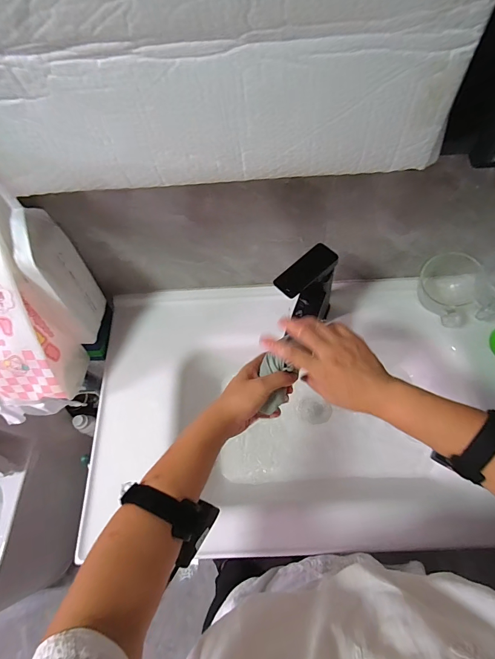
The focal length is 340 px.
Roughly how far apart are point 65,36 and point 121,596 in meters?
0.420

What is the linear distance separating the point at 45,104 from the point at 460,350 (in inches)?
26.31

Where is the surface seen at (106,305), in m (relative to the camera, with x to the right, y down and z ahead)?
(-0.270, -0.041, 0.679)

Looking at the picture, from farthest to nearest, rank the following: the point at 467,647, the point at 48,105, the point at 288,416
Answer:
the point at 288,416
the point at 48,105
the point at 467,647

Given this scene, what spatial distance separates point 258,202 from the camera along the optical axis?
1.679ft

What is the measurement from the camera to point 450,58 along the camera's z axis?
0.260 metres

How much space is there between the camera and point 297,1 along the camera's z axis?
23.3 centimetres

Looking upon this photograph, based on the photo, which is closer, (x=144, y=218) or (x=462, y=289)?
(x=144, y=218)

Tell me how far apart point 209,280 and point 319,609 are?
53.4 cm

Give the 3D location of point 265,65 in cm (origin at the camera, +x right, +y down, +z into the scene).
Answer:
(1.4, -18.9, 26.5)

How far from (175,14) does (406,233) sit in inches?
17.73

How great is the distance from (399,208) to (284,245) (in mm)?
187

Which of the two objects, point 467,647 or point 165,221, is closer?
point 467,647

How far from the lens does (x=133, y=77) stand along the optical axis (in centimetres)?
27.3

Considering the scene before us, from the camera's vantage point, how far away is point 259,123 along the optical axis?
29.7 centimetres

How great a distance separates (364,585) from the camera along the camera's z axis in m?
0.279

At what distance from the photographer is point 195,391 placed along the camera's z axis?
2.072ft

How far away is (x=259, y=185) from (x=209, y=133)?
0.631ft

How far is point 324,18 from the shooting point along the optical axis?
24.0cm

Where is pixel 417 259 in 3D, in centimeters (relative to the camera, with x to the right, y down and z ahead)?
(31.2, -12.4, 61.5)

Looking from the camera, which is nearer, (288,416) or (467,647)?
(467,647)

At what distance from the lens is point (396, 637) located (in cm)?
21.3

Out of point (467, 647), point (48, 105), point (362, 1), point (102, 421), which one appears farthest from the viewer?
point (102, 421)
